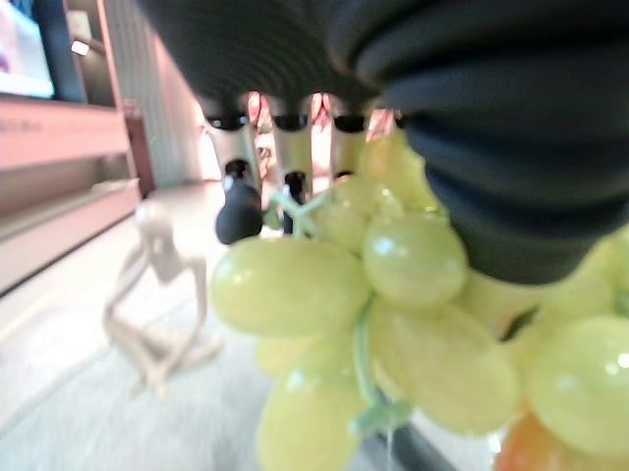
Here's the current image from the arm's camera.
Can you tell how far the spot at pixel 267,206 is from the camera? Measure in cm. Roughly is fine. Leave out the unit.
13
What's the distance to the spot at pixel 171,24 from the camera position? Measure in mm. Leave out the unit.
64
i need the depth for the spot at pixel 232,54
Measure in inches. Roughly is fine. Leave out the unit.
3
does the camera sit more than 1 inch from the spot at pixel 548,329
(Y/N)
Y.
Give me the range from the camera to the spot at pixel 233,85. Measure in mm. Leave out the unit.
89
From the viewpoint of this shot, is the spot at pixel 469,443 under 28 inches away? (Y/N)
Y.
